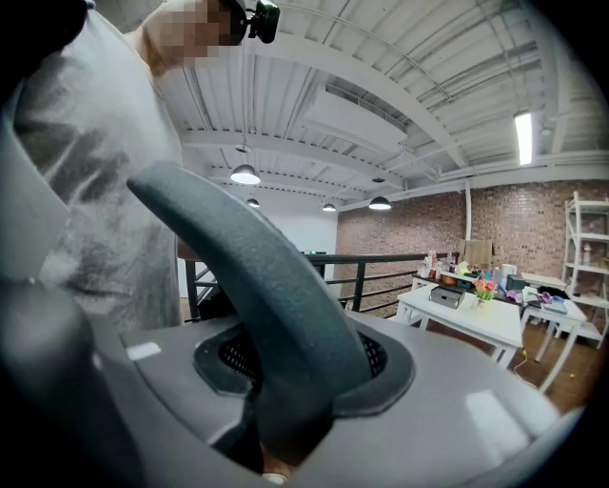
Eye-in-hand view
pixel [402, 211]/pixel [408, 273] closer to camera = pixel [408, 273]
pixel [279, 172]/pixel [404, 140] closer to camera = pixel [404, 140]
pixel [268, 197]/pixel [281, 179] closer to camera = pixel [281, 179]
pixel [356, 191] depth (from camera) (m) = 5.35
point-to-point distance pixel [281, 179]–pixel [356, 191] (m) = 2.95
